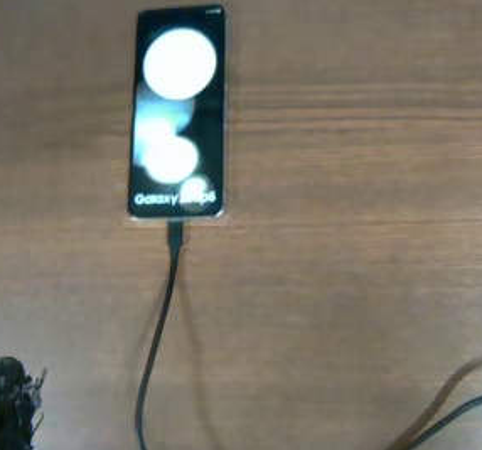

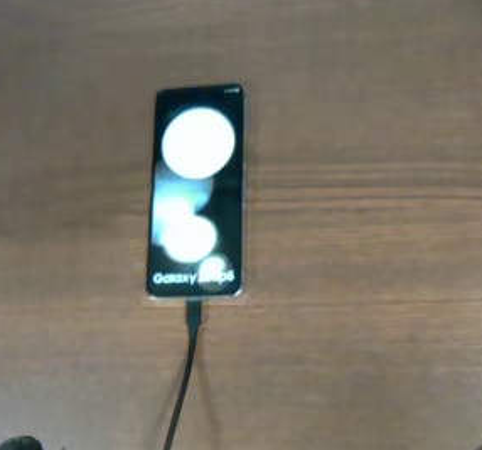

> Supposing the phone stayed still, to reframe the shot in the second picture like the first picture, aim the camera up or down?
down
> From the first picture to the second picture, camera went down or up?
up
